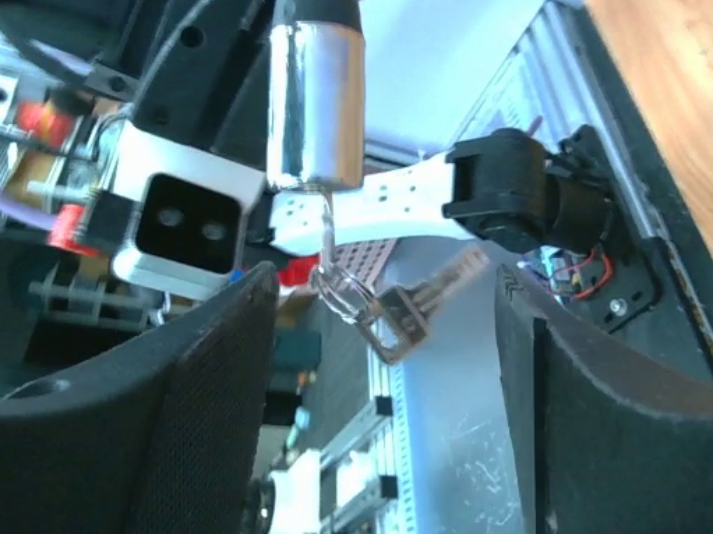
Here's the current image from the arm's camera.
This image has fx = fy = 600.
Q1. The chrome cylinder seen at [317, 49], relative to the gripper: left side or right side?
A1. left

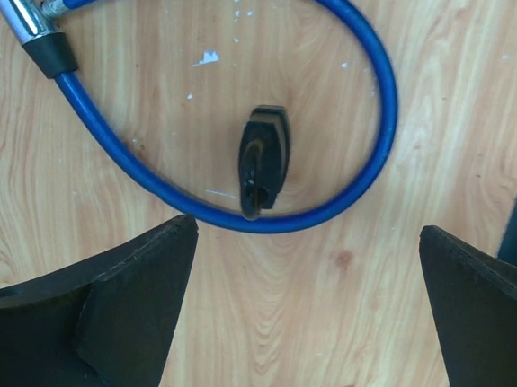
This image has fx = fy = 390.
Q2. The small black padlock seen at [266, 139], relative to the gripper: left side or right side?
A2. left

